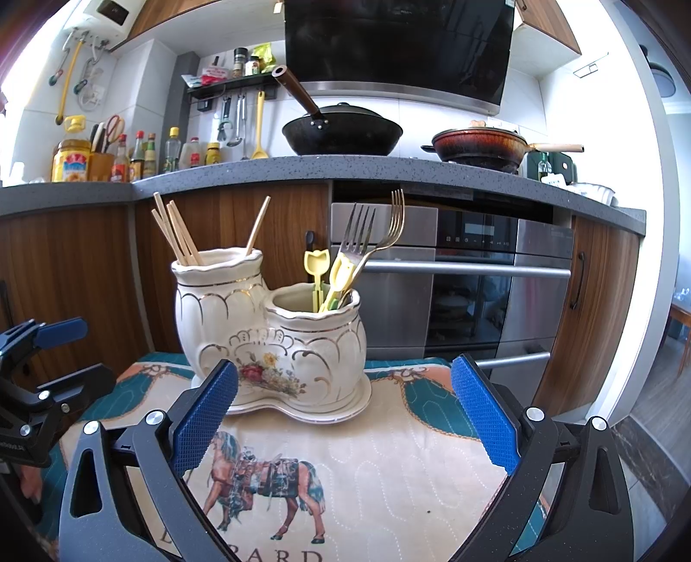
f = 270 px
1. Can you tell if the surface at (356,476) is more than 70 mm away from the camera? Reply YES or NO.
YES
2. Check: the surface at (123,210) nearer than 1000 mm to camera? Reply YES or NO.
YES
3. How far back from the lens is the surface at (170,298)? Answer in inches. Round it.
Somewhere near 20 in.
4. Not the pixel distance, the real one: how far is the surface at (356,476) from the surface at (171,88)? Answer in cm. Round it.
roughly 143 cm
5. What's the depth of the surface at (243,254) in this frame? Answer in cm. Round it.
Estimated at 24 cm.
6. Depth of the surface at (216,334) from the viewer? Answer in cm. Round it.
19 cm from the camera.
